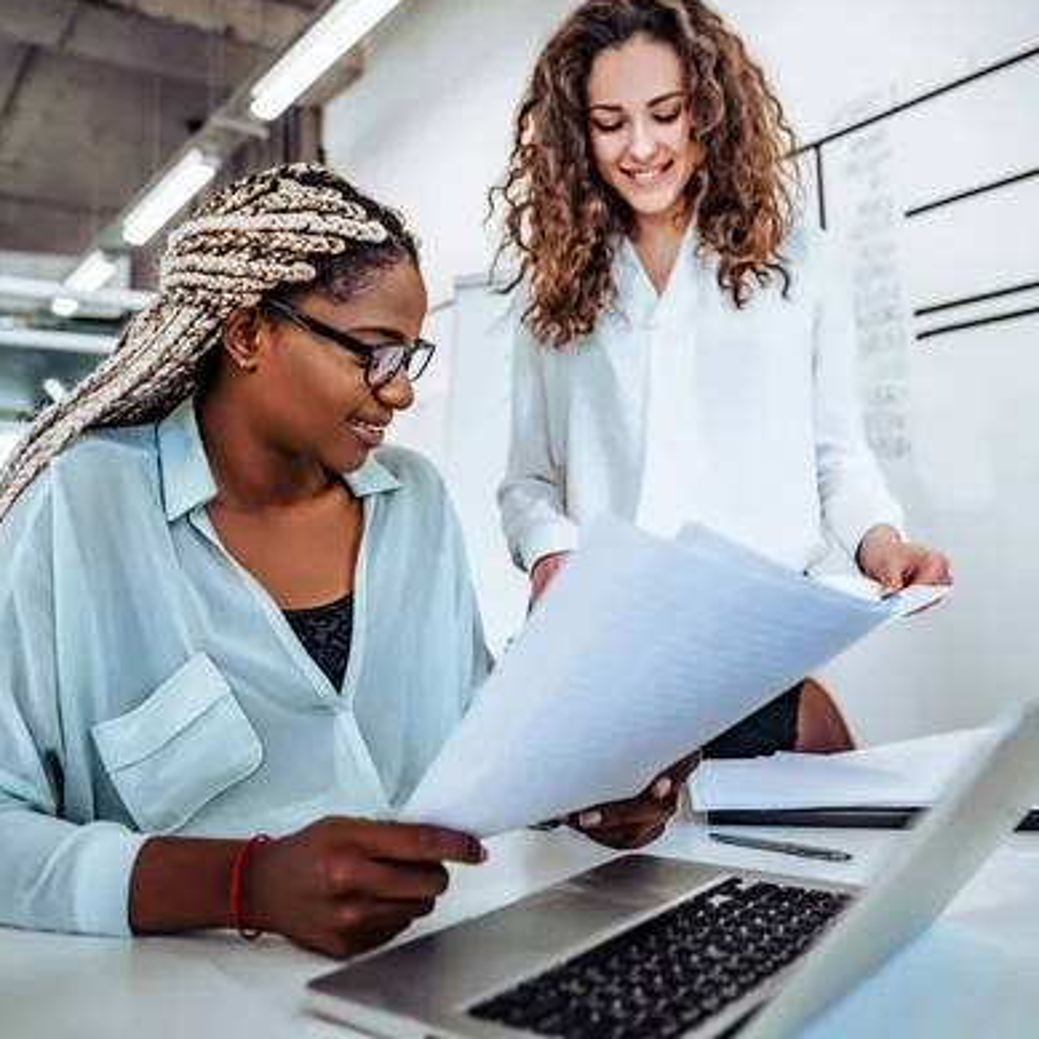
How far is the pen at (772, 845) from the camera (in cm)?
87.1
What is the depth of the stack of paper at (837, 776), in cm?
105.0
